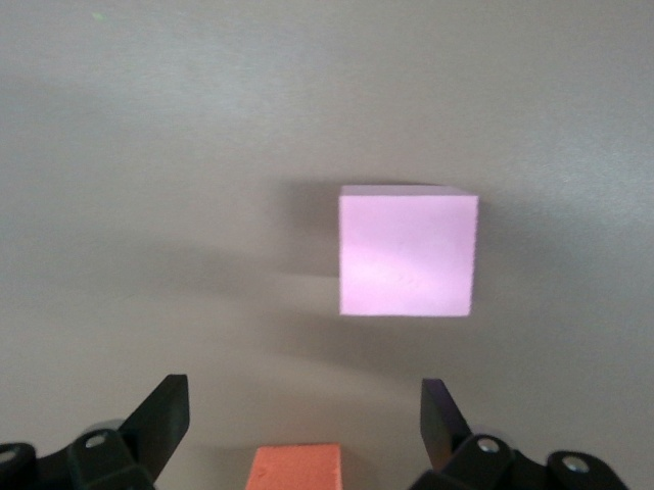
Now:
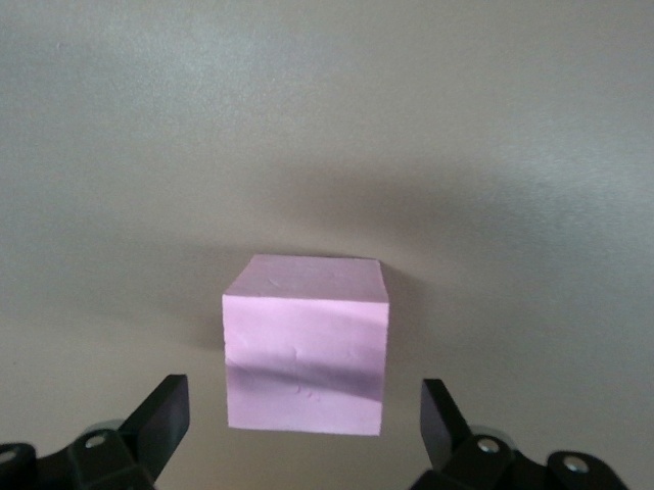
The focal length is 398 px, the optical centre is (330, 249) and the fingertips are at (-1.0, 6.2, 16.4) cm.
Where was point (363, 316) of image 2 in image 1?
[456, 208]
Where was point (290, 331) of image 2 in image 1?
[396, 224]
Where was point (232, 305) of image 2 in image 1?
[349, 204]
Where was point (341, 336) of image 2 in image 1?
[438, 227]
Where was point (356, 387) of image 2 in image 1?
[449, 272]
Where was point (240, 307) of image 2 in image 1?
[356, 205]
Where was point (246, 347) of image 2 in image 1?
[359, 241]
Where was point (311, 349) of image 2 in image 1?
[413, 240]
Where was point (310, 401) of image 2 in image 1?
[410, 287]
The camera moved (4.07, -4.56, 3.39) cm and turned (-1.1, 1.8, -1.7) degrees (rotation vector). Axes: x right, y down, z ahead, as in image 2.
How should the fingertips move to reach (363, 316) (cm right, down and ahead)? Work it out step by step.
Match in image 1: (456, 208)
Lens distortion: small
Corrected for the turn = (456, 208) rotated by (1.1, -1.8, 1.7) degrees = (444, 204)
Shift in y = 204 − 316 = -112 px
Pixels from centre = 204 − 249 = -45 px
Depth = (focal length × move down − pixels from centre × move ahead) ÷ shift = (398 × (-4.56) − (-45) × 3.39) ÷ (-112) = (-1814.88 − (-152.55)) ÷ (-112) = -1662.33 ÷ (-112) = 14.8 cm
Right of the camera = (x − centre x) × depth ÷ focal length = (363 − 330) × 14.8 ÷ 398 = 1.2 cm
Down from the camera = (y − centre y) × depth ÷ focal length = (316 − 249) × 14.8 ÷ 398 = 2.5 cm
Offset = (right, down, depth) − fingertips = (1.2, 2.5, 14.8) − (-1.0, 6.2, 16.4) = (2.2, -3.7, -1.6) cm
If I closed now, would that point be between the fingertips? no
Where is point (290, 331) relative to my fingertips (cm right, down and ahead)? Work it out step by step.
Match in image 1: (396, 224)
Lens distortion: small
Corrected for the turn = (396, 224) rotated by (1.1, -1.8, 1.7) degrees = (384, 218)
Shift in y = 218 − 331 = -113 px
Pixels from centre = 218 − 249 = -31 px
Depth = (focal length × move down − pixels from centre × move ahead) ÷ shift = (398 × (-4.56) − (-31) × 3.39) ÷ (-113) = (-1814.88 − (-105.09)) ÷ (-113) = -1709.79 ÷ (-113) = 15.1 cm
Right of the camera = (x − centre x) × depth ÷ focal length = (290 − 330) × 15.1 ÷ 398 = -1.5 cm
Down from the camera = (y − centre y) × depth ÷ focal length = (331 − 249) × 15.1 ÷ 398 = 3.1 cm
Offset = (right, down, depth) − fingertips = (-1.5, 3.1, 15.1) − (-1.0, 6.2, 16.4) = (-0.5, -3.1, -1.3) cm
If I closed now, would that point be between the fingertips? no
